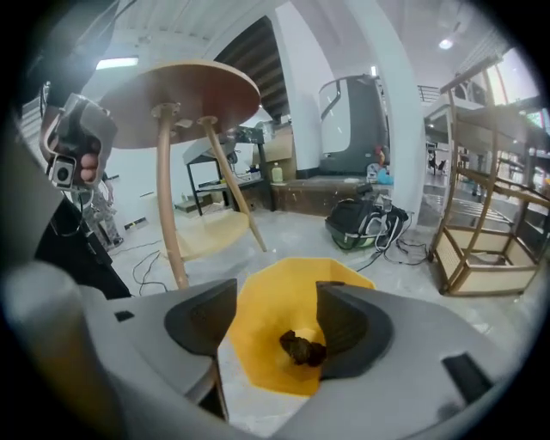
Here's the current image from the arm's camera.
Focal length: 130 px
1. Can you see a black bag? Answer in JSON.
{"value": true}
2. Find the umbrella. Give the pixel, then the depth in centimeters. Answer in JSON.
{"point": null, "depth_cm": null}
